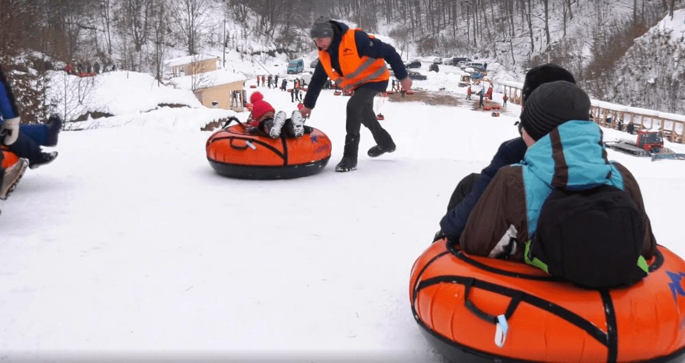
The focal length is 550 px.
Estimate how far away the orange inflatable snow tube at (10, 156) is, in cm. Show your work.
Edges: (3, 145), (3, 168)
Physical span ≈ 15.8 cm
Apparent span = 168 − 145 = 23 px
Distance = focal length × physical span / apparent span = 550 × 15.8 / 23 = 377.8 cm
